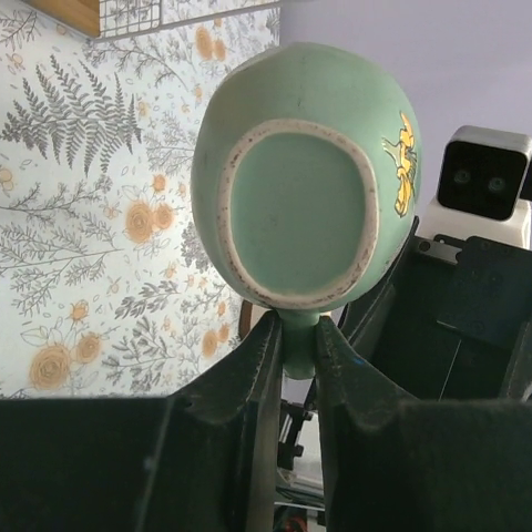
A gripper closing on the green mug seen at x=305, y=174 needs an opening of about 0.07 metres.
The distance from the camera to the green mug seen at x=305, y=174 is 0.11 metres.
